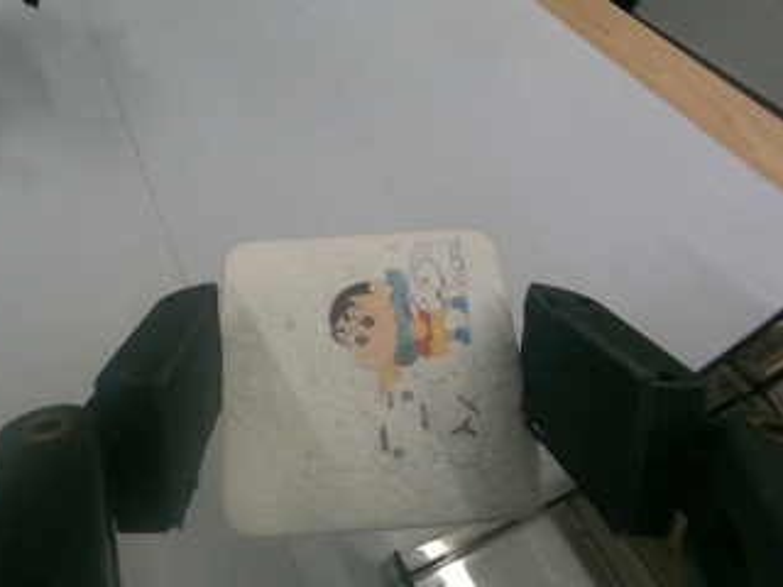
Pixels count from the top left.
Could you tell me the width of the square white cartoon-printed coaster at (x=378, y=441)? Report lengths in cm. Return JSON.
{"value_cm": 5}

